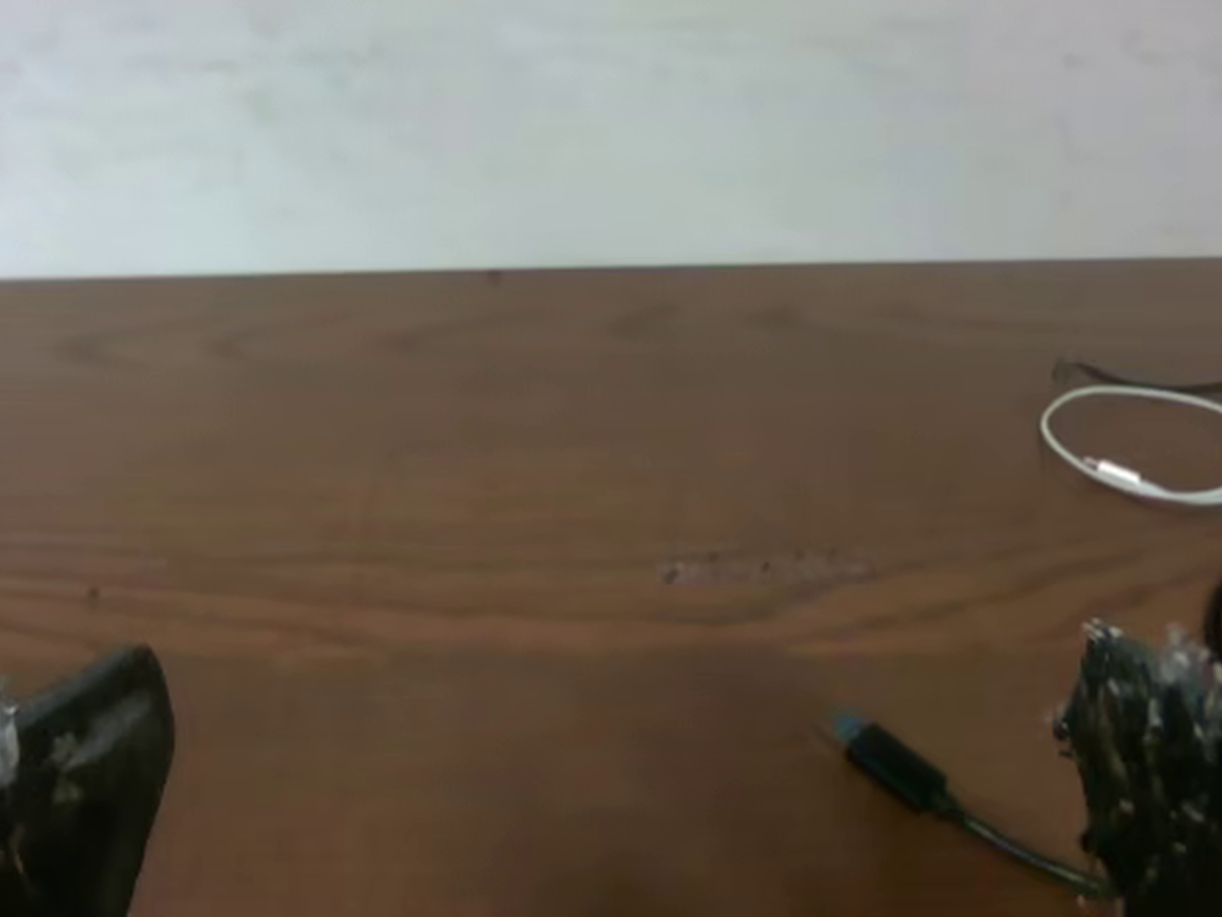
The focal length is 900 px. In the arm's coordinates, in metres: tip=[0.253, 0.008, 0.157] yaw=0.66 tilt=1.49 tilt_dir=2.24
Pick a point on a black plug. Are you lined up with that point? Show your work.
Black plug: at (888, 760)
Spot straight below the gripper: below the image
Error right in the image ≈ 0.079 m
Error up in the image ≈ 0.125 m
Image right, in the arm's axes = (cos(yaw), sin(yaw)) = (cos(0.66), sin(0.66)) = (0.790, 0.613)
Image up, in the arm's axes = (-sin(yaw), cos(yaw)) = (-0.613, 0.790)
Move = error right * image right + error up * image up = 0.079 * (0.790, 0.613) + 0.125 * (-0.613, 0.790) = (-0.014, 0.147) m
Goal = tip + move = (0.253, 0.008) + (-0.014, 0.147) = (0.239, 0.155) m
Length of the move = sqrt((-0.014)^2 + 0.147^2) = 0.148 m
Lined up (within 0.02 m)? 0.148 >= 0.02, so no
